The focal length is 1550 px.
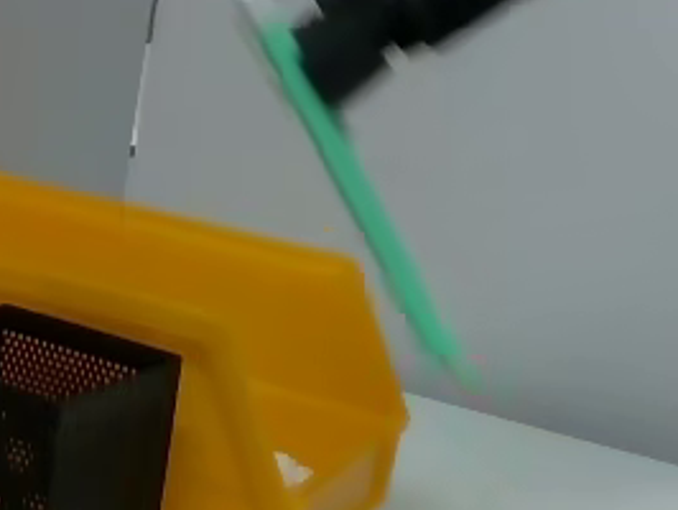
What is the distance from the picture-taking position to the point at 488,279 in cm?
88.9

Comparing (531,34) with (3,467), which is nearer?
(3,467)

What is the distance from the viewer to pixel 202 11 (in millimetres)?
894

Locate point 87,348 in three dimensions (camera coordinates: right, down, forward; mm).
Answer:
(-81, 30, 499)

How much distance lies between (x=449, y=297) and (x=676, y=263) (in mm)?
123

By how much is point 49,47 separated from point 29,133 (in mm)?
46

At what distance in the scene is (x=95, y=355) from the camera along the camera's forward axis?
19.61 inches

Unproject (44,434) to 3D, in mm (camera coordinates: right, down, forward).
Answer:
(-82, 50, 426)

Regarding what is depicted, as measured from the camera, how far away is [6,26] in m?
0.76

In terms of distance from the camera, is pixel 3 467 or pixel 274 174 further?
pixel 274 174

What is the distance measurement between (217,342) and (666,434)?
1.476 ft

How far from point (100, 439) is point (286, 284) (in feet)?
0.63

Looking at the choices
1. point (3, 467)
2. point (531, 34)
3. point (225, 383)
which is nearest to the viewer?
point (3, 467)

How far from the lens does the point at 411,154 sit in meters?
0.89

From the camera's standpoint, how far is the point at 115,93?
881mm

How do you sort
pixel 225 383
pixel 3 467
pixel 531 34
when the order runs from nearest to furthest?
pixel 3 467, pixel 225 383, pixel 531 34

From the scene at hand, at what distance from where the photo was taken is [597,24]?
852 millimetres

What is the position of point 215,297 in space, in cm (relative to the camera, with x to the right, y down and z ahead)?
(-5.1, 1.7, 63.8)

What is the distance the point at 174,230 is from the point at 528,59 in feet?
0.97

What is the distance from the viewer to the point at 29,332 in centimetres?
50.7

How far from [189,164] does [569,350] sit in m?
0.24

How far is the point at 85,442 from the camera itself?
0.44 meters
